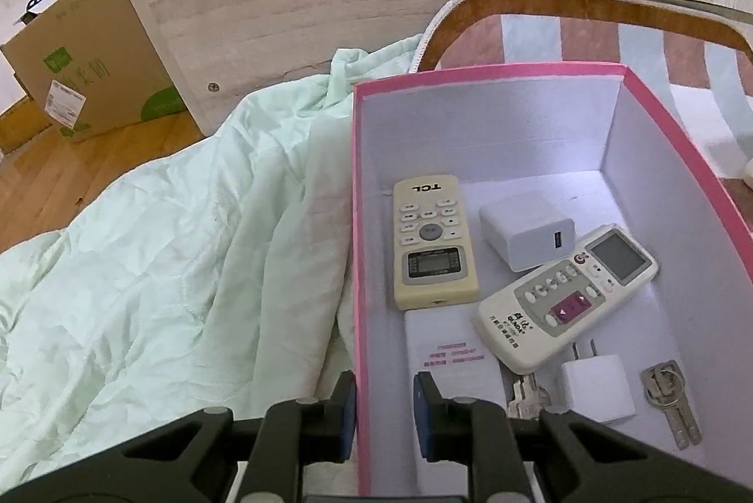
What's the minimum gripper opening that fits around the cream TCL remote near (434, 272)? 52mm
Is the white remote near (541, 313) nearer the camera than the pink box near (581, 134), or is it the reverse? The white remote
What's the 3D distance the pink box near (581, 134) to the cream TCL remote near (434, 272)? 166mm
